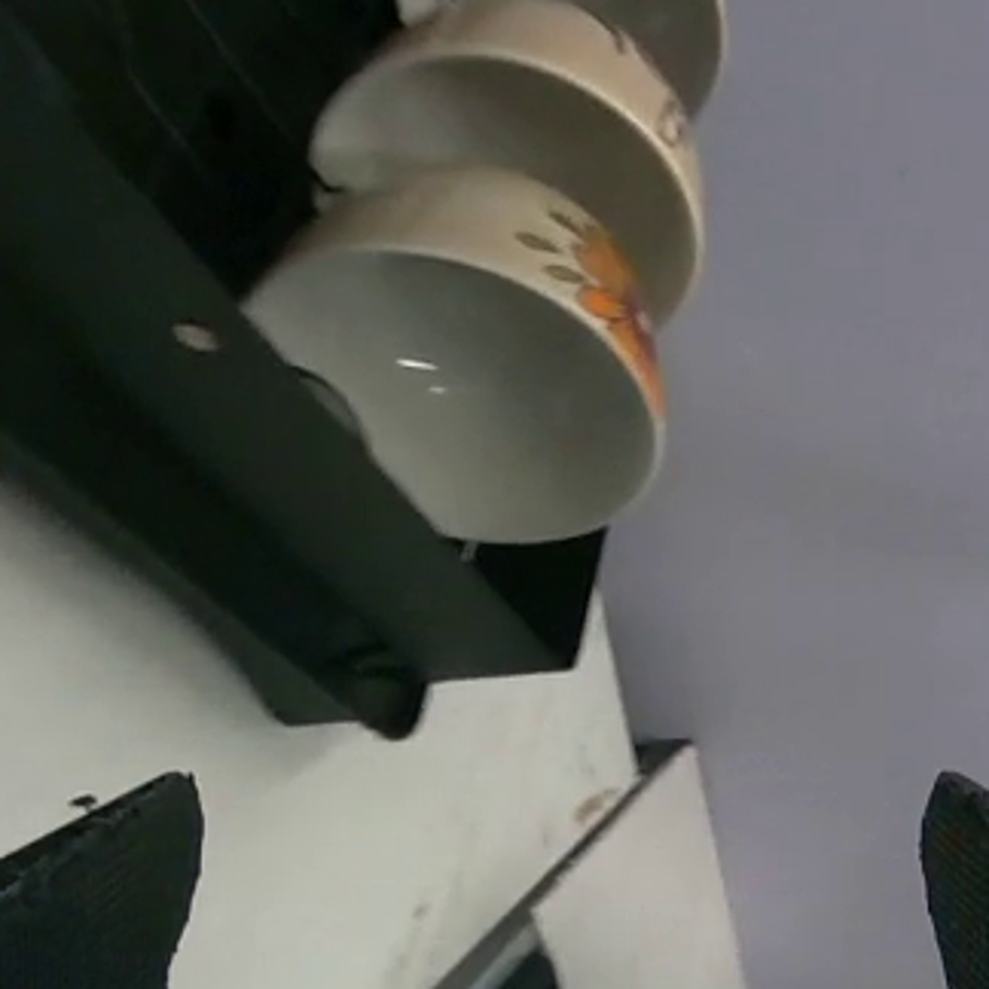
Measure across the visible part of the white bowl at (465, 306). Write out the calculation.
Actual size ~ 10.5 cm
Edges: (359, 197), (627, 502)
Apparent size = sqrt((627 - 359)**2 + (502 - 197)**2) = 406 px
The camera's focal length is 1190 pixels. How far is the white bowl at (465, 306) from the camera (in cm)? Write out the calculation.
Depth = focal length * actual size / apparent size = 1190 * 10.5 / 406 = 30.8 cm
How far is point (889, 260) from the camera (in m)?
0.558
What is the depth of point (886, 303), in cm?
56.4
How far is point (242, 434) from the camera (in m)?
0.274
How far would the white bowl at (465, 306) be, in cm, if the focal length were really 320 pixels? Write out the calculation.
Depth = focal length * actual size / apparent size = 320 * 10.5 / 406 = 8.3 cm
